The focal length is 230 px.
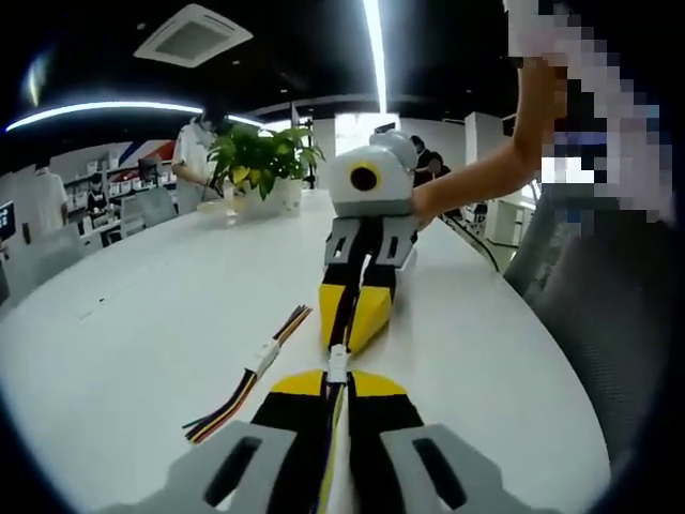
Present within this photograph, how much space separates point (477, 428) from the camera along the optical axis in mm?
89

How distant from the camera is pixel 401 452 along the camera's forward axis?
0.144 feet

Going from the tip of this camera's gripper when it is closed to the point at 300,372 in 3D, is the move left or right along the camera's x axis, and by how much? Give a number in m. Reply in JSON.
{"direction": "left", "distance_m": 0.026}

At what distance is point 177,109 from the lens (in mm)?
2937

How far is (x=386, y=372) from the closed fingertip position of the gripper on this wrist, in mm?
46

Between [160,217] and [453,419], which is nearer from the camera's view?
[453,419]

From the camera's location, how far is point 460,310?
0.680ft

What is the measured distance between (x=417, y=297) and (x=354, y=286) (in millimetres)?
91

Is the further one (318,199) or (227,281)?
(318,199)

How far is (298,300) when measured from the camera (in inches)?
9.19

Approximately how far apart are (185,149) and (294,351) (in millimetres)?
1492

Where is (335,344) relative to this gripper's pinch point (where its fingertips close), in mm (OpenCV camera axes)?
(-1, 2, 24)

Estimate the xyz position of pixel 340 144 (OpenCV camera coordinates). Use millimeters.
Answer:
(-3, -3141, 5199)

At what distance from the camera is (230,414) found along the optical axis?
0.342 feet

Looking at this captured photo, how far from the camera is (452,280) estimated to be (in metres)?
0.269

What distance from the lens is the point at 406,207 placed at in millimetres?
195

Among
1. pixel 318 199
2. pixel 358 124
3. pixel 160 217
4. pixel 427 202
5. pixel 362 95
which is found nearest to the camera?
pixel 427 202

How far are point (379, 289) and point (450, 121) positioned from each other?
6.235 metres

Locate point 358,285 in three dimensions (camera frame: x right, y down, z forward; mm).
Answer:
(14, 16, 191)

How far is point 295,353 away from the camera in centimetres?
16.1

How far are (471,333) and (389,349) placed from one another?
8.0cm

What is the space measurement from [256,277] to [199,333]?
4.72 inches

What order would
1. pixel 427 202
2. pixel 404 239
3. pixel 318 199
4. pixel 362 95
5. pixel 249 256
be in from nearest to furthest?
pixel 404 239 < pixel 427 202 < pixel 249 256 < pixel 318 199 < pixel 362 95

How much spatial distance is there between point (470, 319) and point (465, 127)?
6183 millimetres

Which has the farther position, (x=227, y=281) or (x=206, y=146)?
(x=206, y=146)

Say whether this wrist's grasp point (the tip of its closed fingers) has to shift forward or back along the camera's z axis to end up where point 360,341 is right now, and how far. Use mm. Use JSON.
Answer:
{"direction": "forward", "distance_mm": 19}

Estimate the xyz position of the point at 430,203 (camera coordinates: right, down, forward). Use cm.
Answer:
(11.3, -7.9, 26.3)
